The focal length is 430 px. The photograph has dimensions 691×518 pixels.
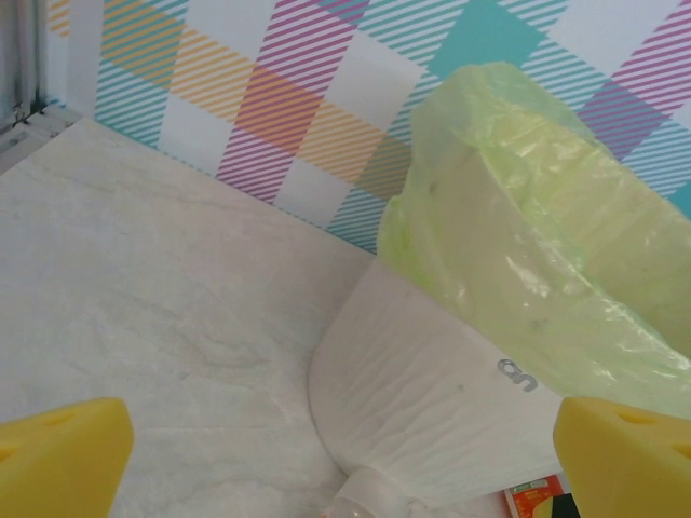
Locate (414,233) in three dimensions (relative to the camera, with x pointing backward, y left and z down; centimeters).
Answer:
(-28.3, -5.0, -1.8)

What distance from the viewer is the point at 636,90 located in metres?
0.45

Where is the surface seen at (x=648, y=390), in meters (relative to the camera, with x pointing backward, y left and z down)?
(-0.199, -0.146, 0.062)

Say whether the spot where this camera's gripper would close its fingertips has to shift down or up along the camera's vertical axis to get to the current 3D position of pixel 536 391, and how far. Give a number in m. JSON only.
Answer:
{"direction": "down", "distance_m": 0.037}

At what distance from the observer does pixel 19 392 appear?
0.32 metres

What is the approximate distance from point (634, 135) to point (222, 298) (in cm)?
50.5

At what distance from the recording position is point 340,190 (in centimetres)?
58.5

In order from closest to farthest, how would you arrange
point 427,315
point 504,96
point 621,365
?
point 621,365, point 427,315, point 504,96

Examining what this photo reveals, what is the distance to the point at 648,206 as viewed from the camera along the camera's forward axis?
0.38 metres

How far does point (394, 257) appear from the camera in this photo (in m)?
0.30

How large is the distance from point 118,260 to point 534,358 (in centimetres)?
39.4

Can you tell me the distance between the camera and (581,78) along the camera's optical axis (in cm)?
45.4

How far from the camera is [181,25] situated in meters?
0.47

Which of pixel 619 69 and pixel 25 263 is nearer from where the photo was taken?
pixel 25 263

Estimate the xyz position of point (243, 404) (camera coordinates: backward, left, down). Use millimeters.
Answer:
(-396, 90, 135)

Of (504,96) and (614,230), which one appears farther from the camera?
(614,230)

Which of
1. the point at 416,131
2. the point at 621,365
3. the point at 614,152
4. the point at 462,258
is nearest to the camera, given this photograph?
the point at 621,365

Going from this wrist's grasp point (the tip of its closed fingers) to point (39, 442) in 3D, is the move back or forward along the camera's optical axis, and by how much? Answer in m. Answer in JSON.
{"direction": "back", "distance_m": 0.023}

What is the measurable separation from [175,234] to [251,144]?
15.9cm

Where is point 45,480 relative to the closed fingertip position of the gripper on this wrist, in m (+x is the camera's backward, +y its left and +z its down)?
(0.025, 0.048, 0.001)

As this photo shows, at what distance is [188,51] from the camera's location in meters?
0.49

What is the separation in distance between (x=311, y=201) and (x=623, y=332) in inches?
18.14

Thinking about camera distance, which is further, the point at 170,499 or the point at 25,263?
the point at 25,263

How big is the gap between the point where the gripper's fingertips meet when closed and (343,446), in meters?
0.32

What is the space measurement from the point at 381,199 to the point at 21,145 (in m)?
0.44

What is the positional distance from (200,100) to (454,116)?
38.1 cm

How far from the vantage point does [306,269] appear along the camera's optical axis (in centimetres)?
54.7
